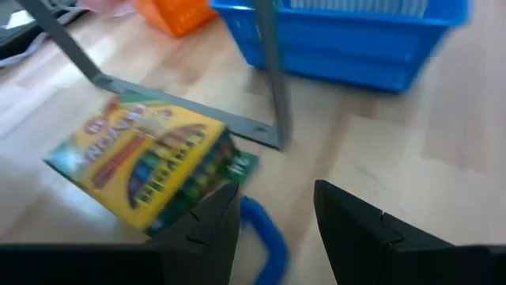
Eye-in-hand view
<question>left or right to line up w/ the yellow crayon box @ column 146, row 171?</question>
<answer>left</answer>
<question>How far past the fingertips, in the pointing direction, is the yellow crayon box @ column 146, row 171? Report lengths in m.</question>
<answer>0.029m</answer>
